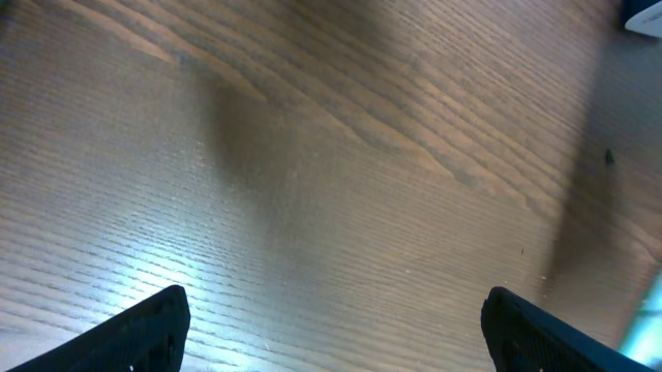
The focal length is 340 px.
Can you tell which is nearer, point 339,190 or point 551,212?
point 339,190

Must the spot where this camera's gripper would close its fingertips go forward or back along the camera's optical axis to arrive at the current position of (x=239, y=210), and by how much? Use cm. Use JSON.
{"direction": "forward", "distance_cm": 13.3}

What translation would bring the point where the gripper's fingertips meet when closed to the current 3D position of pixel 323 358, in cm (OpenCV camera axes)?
(-0.8, 9.6, 15.8)

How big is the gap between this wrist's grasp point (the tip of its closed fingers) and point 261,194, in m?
0.148

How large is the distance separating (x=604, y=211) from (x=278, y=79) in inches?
13.41

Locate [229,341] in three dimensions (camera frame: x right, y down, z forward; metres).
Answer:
(-0.073, 0.108, 0.231)

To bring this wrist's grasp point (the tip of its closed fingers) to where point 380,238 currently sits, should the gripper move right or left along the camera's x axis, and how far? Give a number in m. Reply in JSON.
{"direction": "right", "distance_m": 0.036}

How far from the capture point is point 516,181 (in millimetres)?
298

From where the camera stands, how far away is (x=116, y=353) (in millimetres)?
67

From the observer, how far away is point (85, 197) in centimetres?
20.1

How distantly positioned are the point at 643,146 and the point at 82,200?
0.498 meters

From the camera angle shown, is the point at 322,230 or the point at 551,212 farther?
the point at 551,212

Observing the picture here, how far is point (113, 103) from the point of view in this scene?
0.665ft

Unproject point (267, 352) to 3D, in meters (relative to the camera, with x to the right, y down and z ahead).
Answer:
(-0.048, 0.120, 0.240)

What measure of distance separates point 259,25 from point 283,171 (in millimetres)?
100

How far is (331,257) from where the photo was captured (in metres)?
0.250

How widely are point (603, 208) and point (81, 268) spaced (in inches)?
17.50

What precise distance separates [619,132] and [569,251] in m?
0.131

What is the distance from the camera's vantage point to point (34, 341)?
19.8 centimetres

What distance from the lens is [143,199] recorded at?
211 millimetres

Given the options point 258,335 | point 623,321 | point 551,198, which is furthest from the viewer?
point 623,321

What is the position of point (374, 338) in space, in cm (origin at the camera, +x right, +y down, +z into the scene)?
(3.2, 12.1, 26.5)

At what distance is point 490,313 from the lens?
0.296 ft

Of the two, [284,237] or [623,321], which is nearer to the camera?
[284,237]

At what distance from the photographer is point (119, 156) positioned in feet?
0.674

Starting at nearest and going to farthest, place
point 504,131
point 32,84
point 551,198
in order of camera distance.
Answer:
point 32,84
point 504,131
point 551,198

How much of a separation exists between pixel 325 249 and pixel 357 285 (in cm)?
4.0
